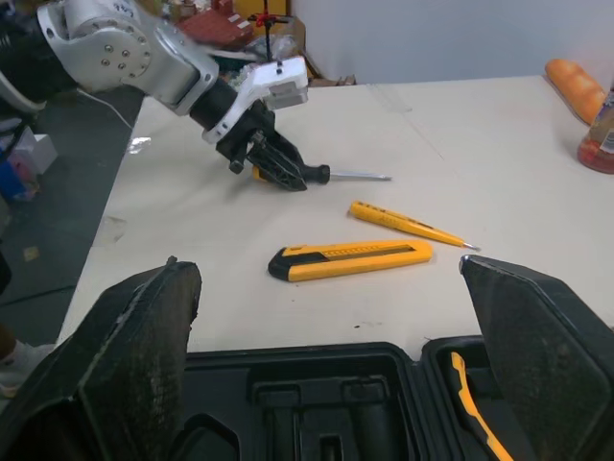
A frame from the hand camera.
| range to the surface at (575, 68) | 0.65 m |
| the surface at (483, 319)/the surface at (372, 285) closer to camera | the surface at (483, 319) |
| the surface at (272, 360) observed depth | 0.23 m |
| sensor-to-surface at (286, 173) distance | 0.39 m |
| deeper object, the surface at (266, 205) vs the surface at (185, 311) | the surface at (266, 205) |
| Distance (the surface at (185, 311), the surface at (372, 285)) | 0.24 m |
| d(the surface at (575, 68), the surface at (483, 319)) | 0.76 m |
